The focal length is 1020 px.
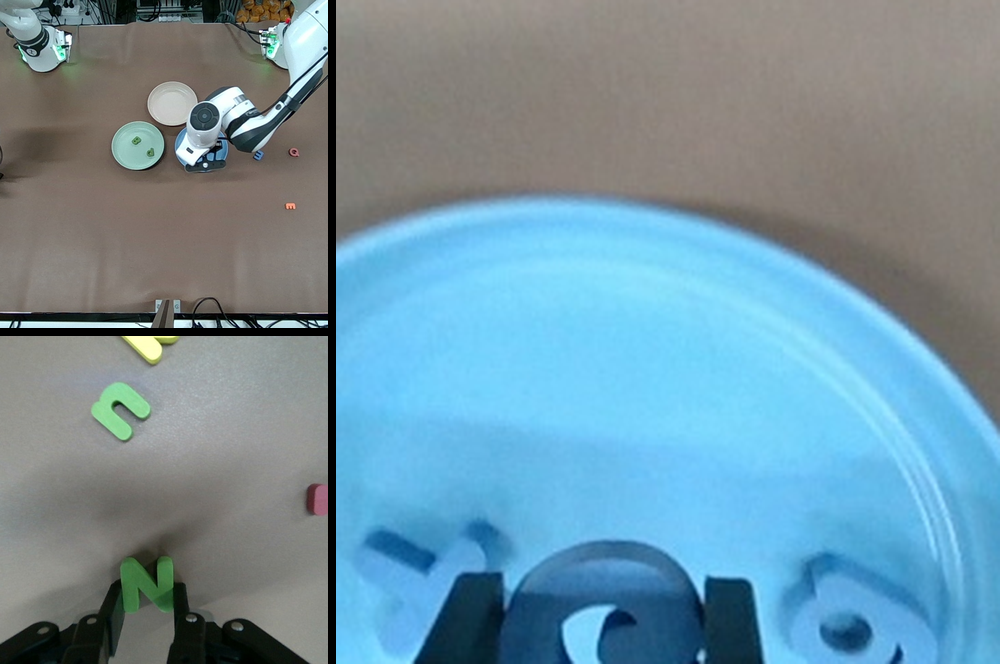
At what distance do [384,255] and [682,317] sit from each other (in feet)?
0.197

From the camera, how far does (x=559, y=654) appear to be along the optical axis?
0.488 ft

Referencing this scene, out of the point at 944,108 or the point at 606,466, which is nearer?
the point at 944,108

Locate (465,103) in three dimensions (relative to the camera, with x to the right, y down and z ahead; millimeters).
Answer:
(-41, -47, 205)

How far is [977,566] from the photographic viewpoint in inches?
8.32

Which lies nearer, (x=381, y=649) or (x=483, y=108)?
(x=483, y=108)

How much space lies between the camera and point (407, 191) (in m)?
0.212

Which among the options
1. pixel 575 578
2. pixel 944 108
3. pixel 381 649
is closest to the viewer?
pixel 575 578

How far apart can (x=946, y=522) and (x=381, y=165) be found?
0.456 ft

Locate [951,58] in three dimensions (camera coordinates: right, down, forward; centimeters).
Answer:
(5.5, -5.3, 19.3)

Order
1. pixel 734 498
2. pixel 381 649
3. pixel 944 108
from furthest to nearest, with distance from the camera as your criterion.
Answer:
pixel 381 649 > pixel 734 498 > pixel 944 108

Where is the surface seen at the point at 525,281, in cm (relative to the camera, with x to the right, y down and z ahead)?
(-2.9, -1.1, 20.5)

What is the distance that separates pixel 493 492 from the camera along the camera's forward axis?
228 millimetres

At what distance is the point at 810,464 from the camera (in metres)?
0.217

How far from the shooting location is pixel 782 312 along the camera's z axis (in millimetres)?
199

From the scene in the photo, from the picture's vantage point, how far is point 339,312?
8.00 inches

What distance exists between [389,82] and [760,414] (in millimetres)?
103

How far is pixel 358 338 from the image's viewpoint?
21.1 centimetres

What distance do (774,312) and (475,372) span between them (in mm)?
65

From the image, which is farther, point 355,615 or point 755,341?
point 355,615

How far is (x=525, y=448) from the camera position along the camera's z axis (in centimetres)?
22.3
